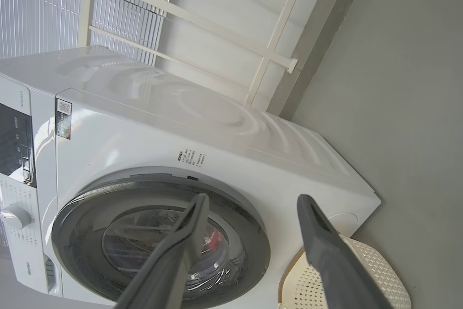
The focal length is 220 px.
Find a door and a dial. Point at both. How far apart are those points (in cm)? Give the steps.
Door: pixel (251, 256), depth ≈ 52.2 cm
Dial: pixel (13, 215), depth ≈ 45.8 cm
Gap across the image ≈ 52.3 cm
Depth gap = 52.2 - 45.8 = 6.4 cm
Distance = sqrt(gap across the image^2 + depth gap^2) = sqrt(52.3^2 + 6.4^2) = 52.7 cm
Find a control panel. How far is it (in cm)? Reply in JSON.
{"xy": [10, 137], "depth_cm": 37.9}
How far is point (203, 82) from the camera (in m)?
1.134
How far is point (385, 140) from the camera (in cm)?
57.2
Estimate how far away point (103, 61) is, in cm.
55.8
